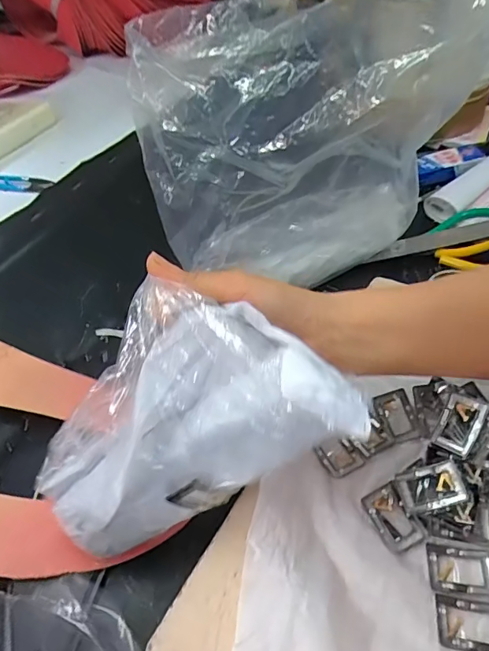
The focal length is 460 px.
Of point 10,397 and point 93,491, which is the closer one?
point 93,491

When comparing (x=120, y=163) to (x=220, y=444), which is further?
(x=120, y=163)

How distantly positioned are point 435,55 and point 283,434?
0.811 ft

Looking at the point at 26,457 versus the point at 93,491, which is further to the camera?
the point at 26,457

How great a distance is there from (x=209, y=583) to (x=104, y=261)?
1.214 feet

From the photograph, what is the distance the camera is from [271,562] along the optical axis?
29.4cm

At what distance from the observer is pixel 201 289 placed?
0.267 metres

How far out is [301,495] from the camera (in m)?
0.333

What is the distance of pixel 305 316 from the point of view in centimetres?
28.3

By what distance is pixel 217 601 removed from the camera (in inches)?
11.86

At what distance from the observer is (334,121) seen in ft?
1.068

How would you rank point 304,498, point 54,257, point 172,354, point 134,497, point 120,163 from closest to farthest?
point 172,354
point 134,497
point 304,498
point 54,257
point 120,163

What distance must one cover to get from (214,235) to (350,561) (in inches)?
12.31

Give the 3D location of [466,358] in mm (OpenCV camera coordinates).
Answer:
(144, 21, 299)

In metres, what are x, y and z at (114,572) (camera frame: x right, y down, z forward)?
(-0.098, 0.186, 0.339)

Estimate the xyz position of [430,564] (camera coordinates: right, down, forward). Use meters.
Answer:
(0.124, 0.160, 0.303)

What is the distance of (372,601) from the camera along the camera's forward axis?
0.291 metres

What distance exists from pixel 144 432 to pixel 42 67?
2.811 ft

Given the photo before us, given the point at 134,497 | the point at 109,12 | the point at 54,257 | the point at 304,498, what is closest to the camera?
the point at 134,497

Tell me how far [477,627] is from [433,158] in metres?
0.575

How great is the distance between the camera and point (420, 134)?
37.6 cm

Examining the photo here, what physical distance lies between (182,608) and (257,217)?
0.331 metres

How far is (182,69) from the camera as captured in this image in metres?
0.345
